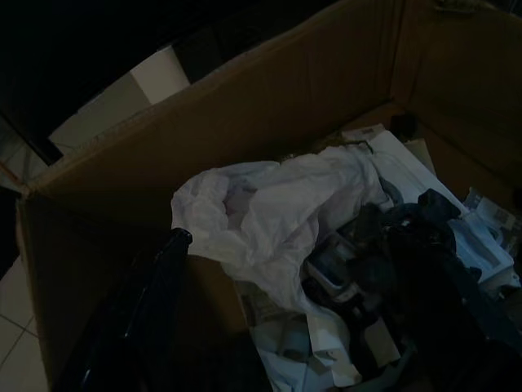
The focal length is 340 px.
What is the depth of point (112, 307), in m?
0.070
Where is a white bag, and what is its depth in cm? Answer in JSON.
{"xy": [270, 211], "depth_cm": 30.2}
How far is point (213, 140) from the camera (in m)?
0.375
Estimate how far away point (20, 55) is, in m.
0.340
